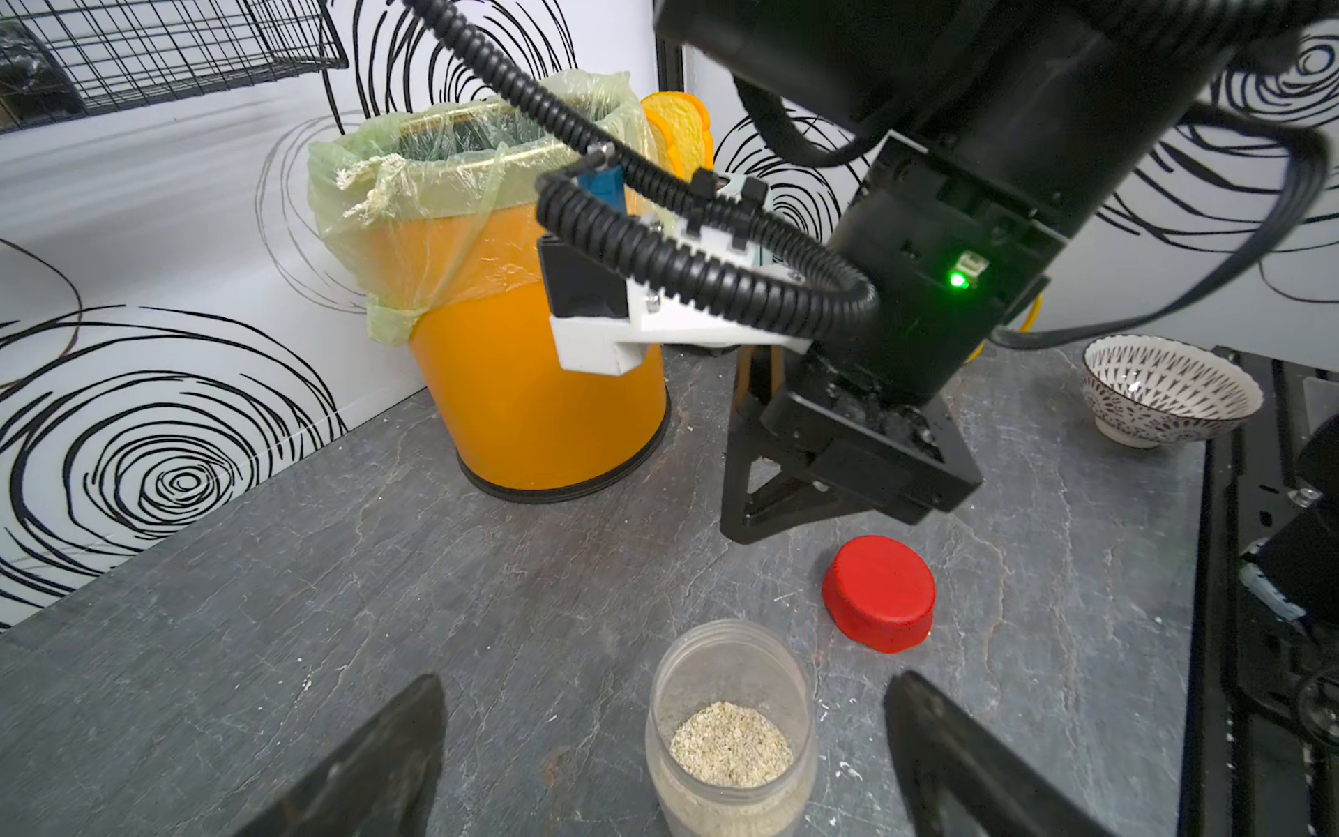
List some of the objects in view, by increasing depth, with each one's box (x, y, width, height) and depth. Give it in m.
orange trash bin: [308, 70, 361, 432], 0.273 m
red lid: [823, 536, 113, 118], 0.311 m
patterned white bowl: [1083, 335, 180, 113], 0.437 m

